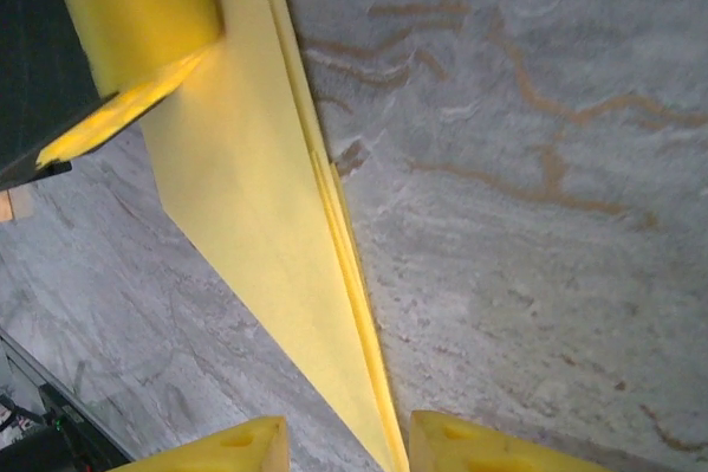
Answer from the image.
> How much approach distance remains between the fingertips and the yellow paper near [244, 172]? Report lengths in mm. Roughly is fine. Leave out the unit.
69
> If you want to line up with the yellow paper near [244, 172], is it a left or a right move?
left
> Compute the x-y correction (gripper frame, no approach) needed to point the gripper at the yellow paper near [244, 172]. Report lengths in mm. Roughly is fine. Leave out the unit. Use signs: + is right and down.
-31, -36
